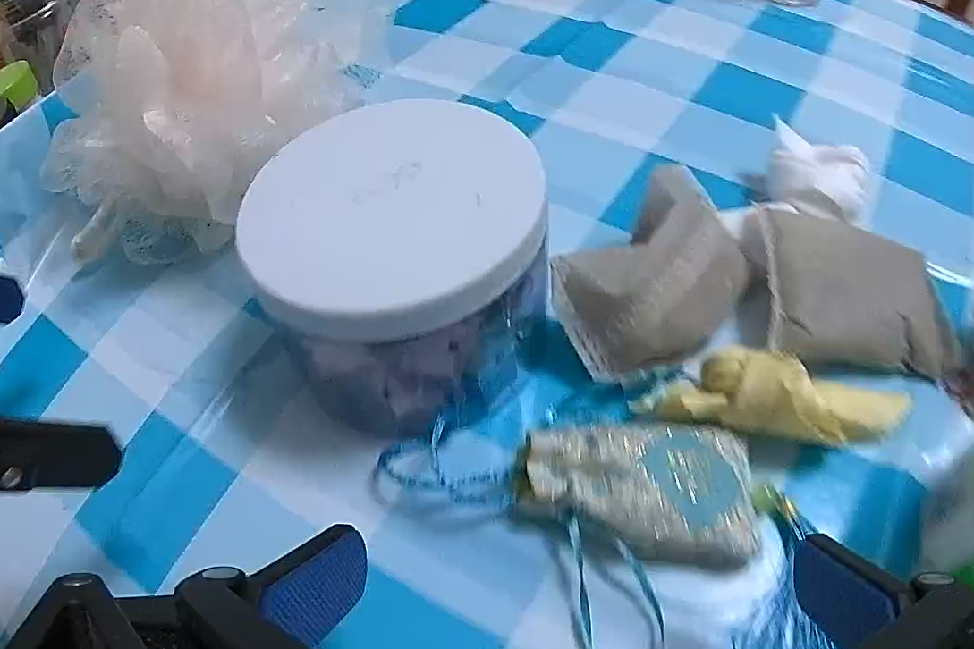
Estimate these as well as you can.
Fingers open to 40 millimetres. Is the yellow cloth at (785, 396) narrow enough for them?
1. No
2. Yes
2
With the white lid as reference, pick right or left: where is the yellow cloth at (785, 396) in the image?
1. right
2. left
1
Taking the blue-gold drawstring pouch as the fixed target, in which direction, right or left, must the white lid travel within the frame?
1. left
2. right
2
In which direction, left or right, would the white cloth knot need to slide to be horizontally centred in this wrist-camera image?
1. right
2. left
2
